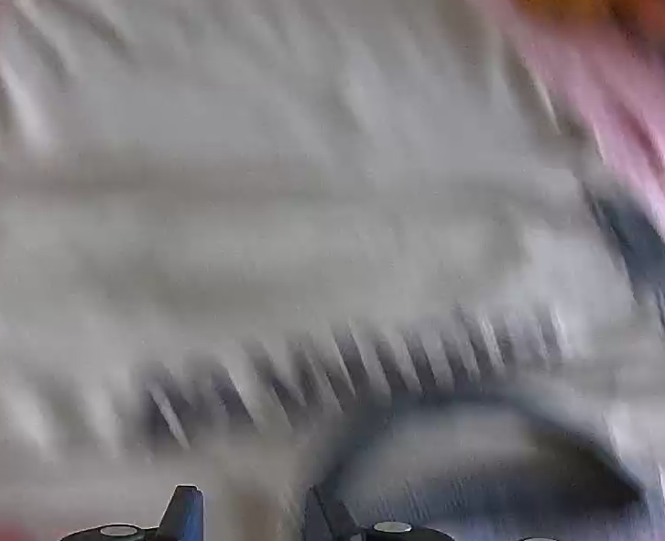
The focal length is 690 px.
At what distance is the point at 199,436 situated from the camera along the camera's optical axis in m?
0.229

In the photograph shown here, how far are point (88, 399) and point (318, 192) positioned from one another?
0.155 m

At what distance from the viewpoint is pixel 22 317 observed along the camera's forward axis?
246mm

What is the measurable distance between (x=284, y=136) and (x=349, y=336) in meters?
0.134

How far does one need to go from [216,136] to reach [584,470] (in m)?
0.239

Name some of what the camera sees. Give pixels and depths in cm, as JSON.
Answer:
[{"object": "beige sweatshirt", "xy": [259, 207], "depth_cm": 31.5}]

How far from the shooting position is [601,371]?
0.295 m

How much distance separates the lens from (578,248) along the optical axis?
0.354m

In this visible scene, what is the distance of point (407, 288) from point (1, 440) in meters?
0.180

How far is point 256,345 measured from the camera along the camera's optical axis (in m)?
0.262

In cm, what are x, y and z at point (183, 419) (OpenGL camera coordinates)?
(-5.2, -5.2, -23.2)

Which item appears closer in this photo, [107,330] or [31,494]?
[31,494]

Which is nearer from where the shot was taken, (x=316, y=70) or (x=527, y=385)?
(x=527, y=385)

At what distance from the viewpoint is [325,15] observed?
0.479 m

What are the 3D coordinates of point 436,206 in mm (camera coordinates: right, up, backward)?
(53, 33, -348)

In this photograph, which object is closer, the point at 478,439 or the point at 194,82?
the point at 478,439

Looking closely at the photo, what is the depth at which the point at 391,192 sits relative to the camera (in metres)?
0.347

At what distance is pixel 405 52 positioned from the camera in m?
0.462
